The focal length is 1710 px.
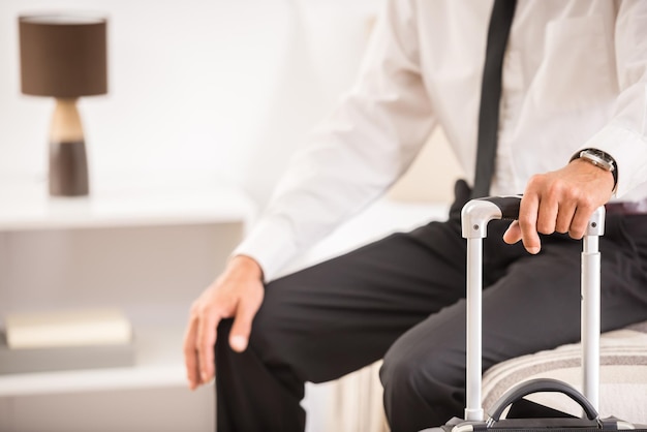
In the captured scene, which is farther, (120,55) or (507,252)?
(120,55)

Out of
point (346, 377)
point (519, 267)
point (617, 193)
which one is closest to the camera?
point (617, 193)

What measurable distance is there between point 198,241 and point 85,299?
0.32 m

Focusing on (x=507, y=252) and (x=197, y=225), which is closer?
(x=507, y=252)

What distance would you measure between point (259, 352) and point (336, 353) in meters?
0.13

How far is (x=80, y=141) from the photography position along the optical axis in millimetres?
3746

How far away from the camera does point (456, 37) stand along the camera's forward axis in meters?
2.87

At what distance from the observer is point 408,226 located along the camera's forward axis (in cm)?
398

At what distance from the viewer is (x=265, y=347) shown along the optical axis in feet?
8.67

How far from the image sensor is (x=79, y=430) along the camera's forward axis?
4.33 m

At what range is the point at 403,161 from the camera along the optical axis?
3051 millimetres

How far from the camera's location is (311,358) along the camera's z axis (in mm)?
2680

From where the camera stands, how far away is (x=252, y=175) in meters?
4.30

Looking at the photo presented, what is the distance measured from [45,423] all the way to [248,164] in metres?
0.82

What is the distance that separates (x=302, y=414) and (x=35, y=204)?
4.02ft

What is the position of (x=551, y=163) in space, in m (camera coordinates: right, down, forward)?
(0.35, -0.08, 2.64)

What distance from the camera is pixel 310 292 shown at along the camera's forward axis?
271 cm

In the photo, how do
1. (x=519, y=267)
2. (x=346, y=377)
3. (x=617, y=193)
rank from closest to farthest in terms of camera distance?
(x=617, y=193), (x=519, y=267), (x=346, y=377)

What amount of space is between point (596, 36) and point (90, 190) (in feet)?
5.46

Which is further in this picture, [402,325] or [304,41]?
[304,41]

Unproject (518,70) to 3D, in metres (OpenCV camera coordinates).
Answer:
(0.31, -0.23, 2.70)

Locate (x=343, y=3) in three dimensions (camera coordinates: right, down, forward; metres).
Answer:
(0.05, -0.53, 4.23)

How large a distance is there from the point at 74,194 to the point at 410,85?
1.05 m
